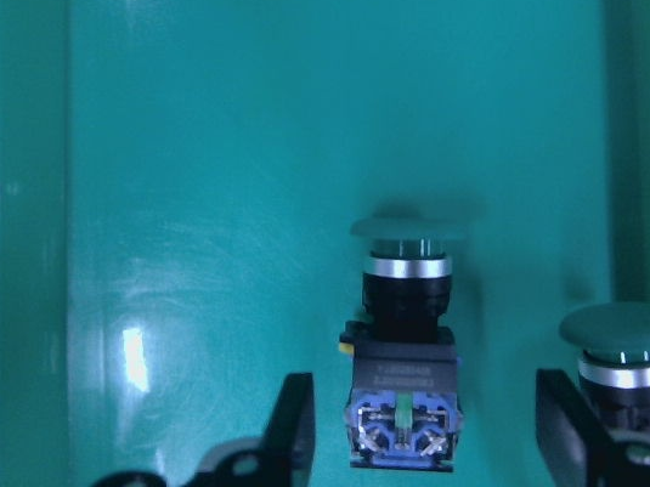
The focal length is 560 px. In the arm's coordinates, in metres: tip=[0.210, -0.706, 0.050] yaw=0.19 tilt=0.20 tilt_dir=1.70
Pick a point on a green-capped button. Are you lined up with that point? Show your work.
Green-capped button: at (402, 371)
Where the gripper would land: (420, 391)
Gap right in the picture ≈ -0.006 m
Gap up in the picture ≈ 0.006 m
Picture right, in the arm's axes = (cos(yaw), sin(yaw)) = (cos(0.19), sin(0.19)) = (0.982, 0.189)
Picture up, in the arm's axes = (-sin(yaw), cos(yaw)) = (-0.189, 0.982)
Move = gap right × picture right + gap up × picture up = -0.006 × (0.982, 0.189) + 0.006 × (-0.189, 0.982) = (-0.007, 0.005) m
Target = tip + move = (0.210, -0.706) + (-0.007, 0.005) = (0.203, -0.701) m
Distance to move = √((-0.007)² + 0.005²) = 0.009 m
Lined up (within 0.02 m)? 0.009 < 0.02, so yes
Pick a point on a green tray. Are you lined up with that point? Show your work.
Green tray: at (233, 146)
Where the gripper would land: (420, 391)
Gap right in the picture ≈ -0.066 m
Gap up in the picture ≈ 0.083 m
Picture right, in the arm's axes = (cos(yaw), sin(yaw)) = (cos(0.19), sin(0.19)) = (0.982, 0.189)
Picture up, in the arm's axes = (-sin(yaw), cos(yaw)) = (-0.189, 0.982)
Move = gap right × picture right + gap up × picture up = -0.066 × (0.982, 0.189) + 0.083 × (-0.189, 0.982) = (-0.080, 0.069) m
Target = tip + move = (0.210, -0.706) + (-0.080, 0.069) = (0.130, -0.637) m
Distance to move = √((-0.080)² + 0.069²) = 0.106 m
Lined up (within 0.02 m)? 0.106 ≥ 0.02, so no
